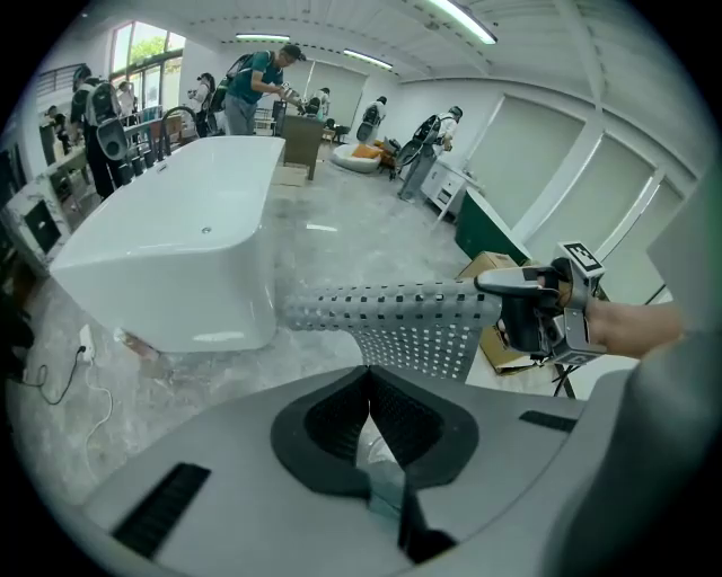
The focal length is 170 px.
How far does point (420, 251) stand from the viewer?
1.718m

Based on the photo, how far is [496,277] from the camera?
17.5 centimetres

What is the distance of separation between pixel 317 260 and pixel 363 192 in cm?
169.3

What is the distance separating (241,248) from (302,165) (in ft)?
7.087

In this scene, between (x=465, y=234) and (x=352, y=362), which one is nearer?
(x=352, y=362)

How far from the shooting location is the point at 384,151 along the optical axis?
319.5 centimetres

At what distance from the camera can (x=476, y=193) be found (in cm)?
213.8

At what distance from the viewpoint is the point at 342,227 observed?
1.534 metres

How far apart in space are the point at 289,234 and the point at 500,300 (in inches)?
53.20

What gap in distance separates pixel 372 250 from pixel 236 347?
119.0 centimetres

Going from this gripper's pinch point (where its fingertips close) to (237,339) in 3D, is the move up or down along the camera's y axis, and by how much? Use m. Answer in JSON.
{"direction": "down", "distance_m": 0.171}

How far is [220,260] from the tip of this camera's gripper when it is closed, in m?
0.383

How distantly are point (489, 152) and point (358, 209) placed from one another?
2670 millimetres

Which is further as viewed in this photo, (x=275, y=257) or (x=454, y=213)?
(x=454, y=213)

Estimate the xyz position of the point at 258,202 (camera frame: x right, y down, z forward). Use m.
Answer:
(-0.302, -0.235, 0.416)

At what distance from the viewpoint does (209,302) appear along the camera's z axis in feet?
1.212

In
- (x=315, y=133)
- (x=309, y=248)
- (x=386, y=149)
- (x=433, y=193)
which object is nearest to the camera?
(x=309, y=248)

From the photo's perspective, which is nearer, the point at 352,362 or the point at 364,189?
the point at 352,362

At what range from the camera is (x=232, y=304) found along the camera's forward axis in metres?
0.416

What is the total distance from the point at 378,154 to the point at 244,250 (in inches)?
147.85

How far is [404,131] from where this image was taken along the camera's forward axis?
3.566 m

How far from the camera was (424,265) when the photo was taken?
158.8 cm

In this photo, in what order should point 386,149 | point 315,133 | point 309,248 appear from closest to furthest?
point 309,248 → point 315,133 → point 386,149

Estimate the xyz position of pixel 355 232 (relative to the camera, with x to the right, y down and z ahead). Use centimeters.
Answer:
(-7.3, -47.6, 154.1)

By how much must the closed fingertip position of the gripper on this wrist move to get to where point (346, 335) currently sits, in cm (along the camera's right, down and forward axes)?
(-9.8, 22.4, 77.4)

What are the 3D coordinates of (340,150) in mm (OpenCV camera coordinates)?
(-487, -2748, 2952)

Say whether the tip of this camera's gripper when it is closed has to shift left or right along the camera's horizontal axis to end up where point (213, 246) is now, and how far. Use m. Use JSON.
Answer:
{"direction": "left", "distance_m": 0.319}
